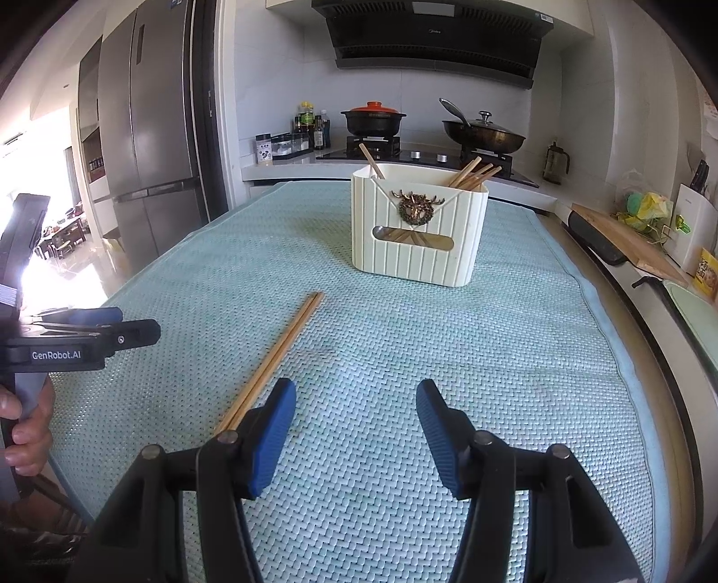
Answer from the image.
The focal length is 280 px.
If I drew a straight line from the spot at 374,380 to the spot at 133,207, how long would it be?
a: 57.5 inches
b: 95.0 inches
c: 156.9 inches
d: 34.8 inches
-> a: 57.5 inches
Please determine how far apart the spot at 527,312 and the spot at 237,229 are.
a: 20.1 inches
b: 9.9 inches
-> a: 20.1 inches
From this vantage point, how far off is the spot at 142,160?
a: 108.0 inches
b: 58.2 inches
c: 31.3 inches
-> c: 31.3 inches
Please tell me the depth of the spot at 260,393 as seen from the camera.
a: 27.0 inches
b: 8.2 inches
c: 4.5 inches
d: 14.9 inches
-> b: 8.2 inches
Is the spot at 237,229 set back farther from the camera than the spot at 133,207?
a: Yes
b: No
-> b: No
For this image, determine the depth of the spot at 527,312.
a: 5.9 inches
b: 11.4 inches
-> b: 11.4 inches
